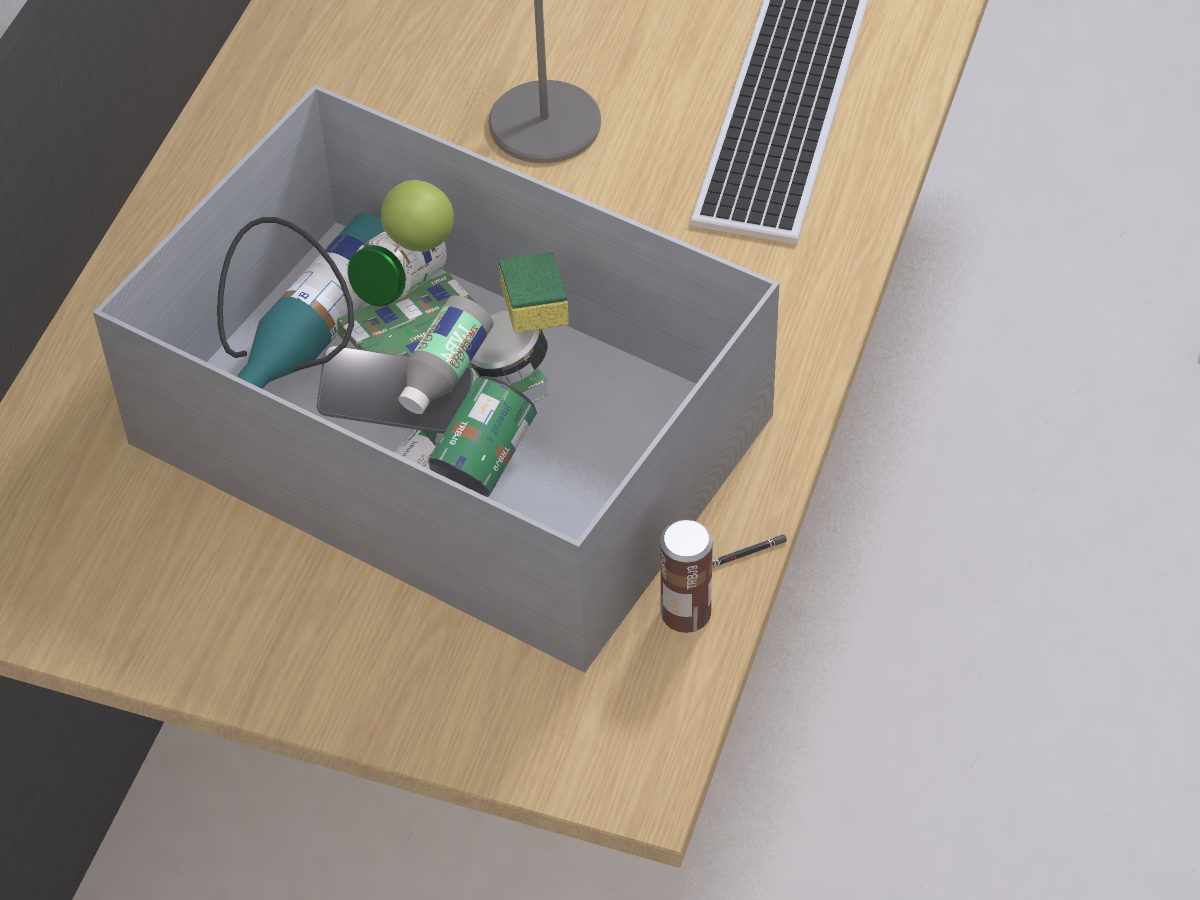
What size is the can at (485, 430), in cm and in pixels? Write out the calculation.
Real span ≈ 11.6 cm
Edge pixels: (456, 482), (511, 386)
Span in the image = √((511 - 456)² + (482 - 386)²) = 111 px
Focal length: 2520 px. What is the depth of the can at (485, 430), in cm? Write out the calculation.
Depth = focal length · real span / span in the image = 2520 · 11.6 / 111 = 263.4 cm
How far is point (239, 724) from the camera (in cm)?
257.8
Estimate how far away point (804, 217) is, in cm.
299.4
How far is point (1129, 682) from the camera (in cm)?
359.8
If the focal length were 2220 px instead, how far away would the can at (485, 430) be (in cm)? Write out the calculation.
Depth = focal length · real span / span in the image = 2220 · 11.6 / 111 = 232.0 cm
